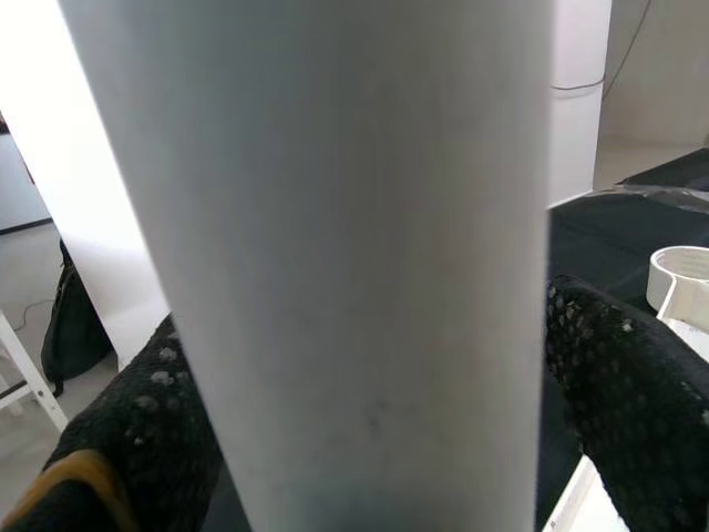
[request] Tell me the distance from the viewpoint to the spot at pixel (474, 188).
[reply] 5.7 cm
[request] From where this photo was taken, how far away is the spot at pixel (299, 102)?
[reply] 4.8 cm
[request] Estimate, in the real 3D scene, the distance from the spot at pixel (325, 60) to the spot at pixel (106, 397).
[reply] 5.4 cm
